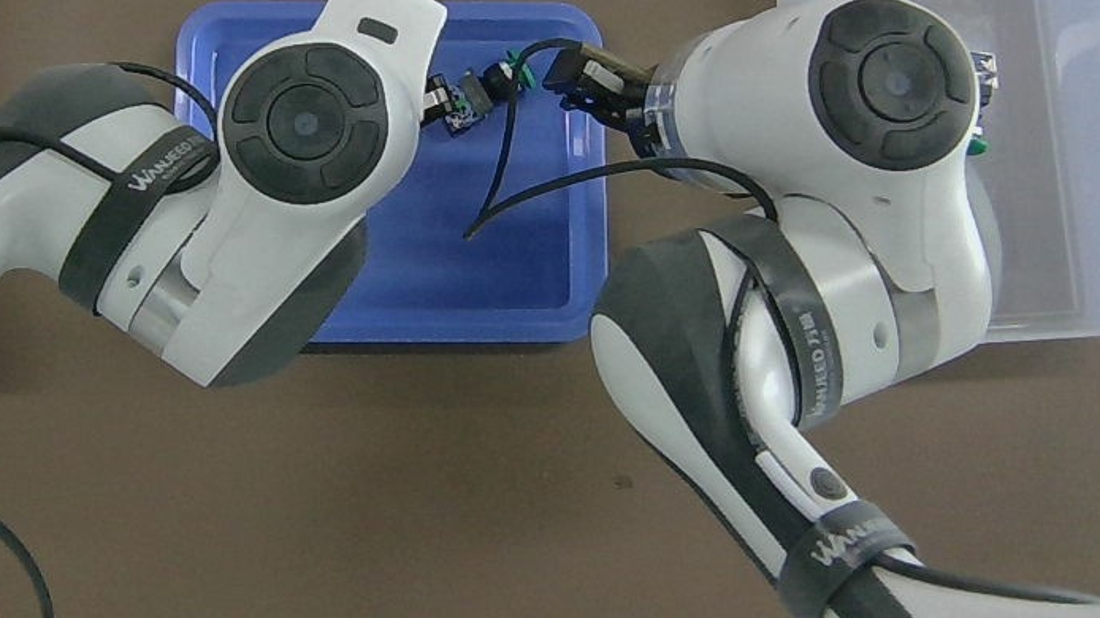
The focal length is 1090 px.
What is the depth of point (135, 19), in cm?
89.4
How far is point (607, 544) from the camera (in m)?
0.849
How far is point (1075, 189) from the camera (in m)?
0.881
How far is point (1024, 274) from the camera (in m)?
0.876
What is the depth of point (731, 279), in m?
0.462
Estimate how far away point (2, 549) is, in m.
0.834
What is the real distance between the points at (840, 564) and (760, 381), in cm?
7.8
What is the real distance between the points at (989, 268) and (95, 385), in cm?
65.0
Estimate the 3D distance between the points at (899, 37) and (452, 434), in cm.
52.2
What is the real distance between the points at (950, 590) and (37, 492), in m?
0.684
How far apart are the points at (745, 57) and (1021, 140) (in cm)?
54.2
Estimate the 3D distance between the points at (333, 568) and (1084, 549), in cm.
58.7
